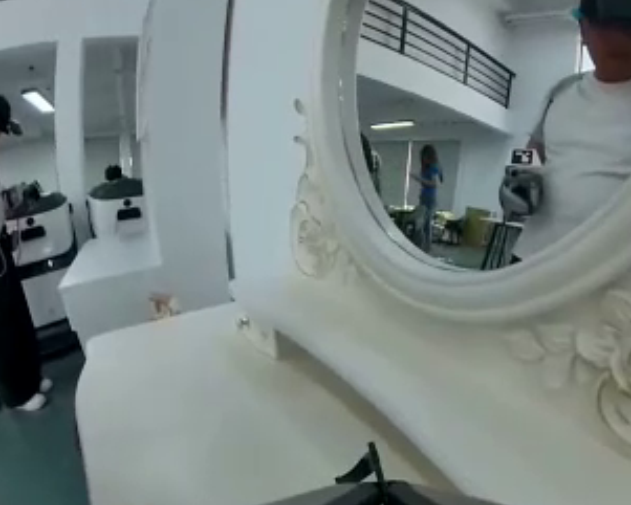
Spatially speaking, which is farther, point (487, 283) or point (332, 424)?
point (332, 424)

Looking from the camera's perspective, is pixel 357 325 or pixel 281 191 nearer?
pixel 357 325

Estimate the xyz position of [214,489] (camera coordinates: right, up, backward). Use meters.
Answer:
(-0.118, -0.236, -0.273)

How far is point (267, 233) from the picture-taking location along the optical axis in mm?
909

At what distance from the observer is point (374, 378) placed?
31.2cm

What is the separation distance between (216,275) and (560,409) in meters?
1.236

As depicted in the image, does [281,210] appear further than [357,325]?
Yes

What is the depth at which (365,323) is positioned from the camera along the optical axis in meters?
0.433

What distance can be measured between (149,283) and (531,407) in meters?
1.230

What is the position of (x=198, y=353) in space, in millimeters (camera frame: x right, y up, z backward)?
(-216, -171, -551)

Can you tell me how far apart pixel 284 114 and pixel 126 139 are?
13.769ft

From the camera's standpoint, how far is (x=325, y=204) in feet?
1.720

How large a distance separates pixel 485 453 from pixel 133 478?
37.3 centimetres

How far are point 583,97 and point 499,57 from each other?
540.3 centimetres

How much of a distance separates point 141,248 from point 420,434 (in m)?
1.523

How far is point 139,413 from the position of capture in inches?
15.41

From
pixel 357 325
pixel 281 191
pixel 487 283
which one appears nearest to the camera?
pixel 487 283

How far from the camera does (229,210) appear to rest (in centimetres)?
125.1

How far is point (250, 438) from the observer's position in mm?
344

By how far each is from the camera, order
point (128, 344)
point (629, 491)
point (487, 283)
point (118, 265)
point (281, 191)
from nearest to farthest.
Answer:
point (629, 491) → point (487, 283) → point (128, 344) → point (281, 191) → point (118, 265)

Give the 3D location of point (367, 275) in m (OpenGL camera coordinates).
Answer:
(0.073, -0.031, -0.448)

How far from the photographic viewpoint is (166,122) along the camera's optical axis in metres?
1.089

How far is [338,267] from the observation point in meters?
0.522
